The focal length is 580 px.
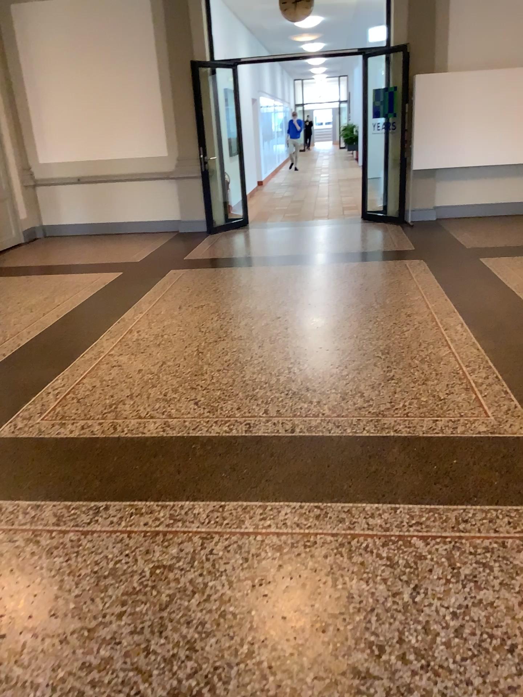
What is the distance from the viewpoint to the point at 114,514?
2.33 metres

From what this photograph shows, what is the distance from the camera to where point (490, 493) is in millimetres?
2311

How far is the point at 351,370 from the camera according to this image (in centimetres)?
355

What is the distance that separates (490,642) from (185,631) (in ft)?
2.95

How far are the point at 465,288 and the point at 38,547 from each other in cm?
389

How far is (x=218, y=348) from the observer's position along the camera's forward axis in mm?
4031

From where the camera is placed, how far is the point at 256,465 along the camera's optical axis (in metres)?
2.60

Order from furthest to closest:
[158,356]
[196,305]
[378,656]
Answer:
[196,305], [158,356], [378,656]

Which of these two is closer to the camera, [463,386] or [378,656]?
[378,656]

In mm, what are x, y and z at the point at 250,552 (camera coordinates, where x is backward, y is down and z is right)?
(-2086, 763, -35)

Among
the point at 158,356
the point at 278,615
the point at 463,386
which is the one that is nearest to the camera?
the point at 278,615

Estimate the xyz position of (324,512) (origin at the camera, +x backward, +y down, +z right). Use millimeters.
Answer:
(-2270, 670, 250)

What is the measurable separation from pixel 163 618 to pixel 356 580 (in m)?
0.64

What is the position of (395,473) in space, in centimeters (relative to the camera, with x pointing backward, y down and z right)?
(-248, 57, 58)

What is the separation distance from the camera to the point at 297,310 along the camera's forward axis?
4676mm

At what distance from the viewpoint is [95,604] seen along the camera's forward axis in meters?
1.90

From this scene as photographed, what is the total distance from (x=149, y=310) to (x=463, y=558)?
3.51m

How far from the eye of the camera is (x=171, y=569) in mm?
2029

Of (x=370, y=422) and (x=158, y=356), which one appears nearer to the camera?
(x=370, y=422)

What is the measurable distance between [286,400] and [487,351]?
54.8 inches

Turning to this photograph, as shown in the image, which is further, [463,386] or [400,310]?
[400,310]

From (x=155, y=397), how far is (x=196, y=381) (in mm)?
294

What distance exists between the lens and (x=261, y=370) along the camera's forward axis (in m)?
3.63
